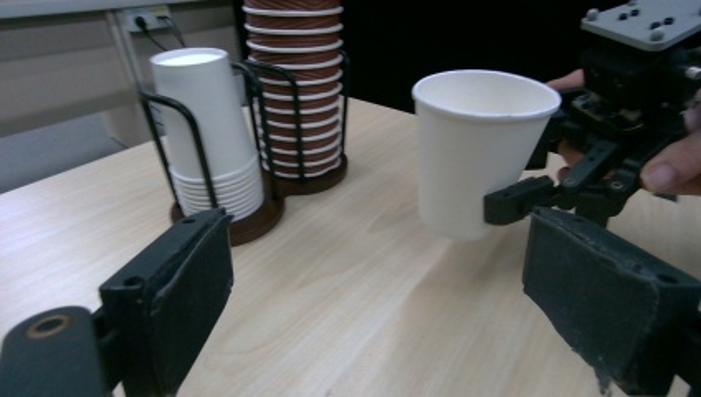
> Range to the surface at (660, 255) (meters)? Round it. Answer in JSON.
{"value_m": 0.31}
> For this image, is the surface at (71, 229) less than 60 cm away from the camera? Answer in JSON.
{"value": true}
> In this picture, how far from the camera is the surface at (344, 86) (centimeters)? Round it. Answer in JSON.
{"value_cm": 37}
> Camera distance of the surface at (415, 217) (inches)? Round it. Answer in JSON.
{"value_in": 14}
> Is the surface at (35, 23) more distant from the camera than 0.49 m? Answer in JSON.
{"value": true}
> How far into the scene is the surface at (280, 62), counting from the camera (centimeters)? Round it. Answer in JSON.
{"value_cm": 31}
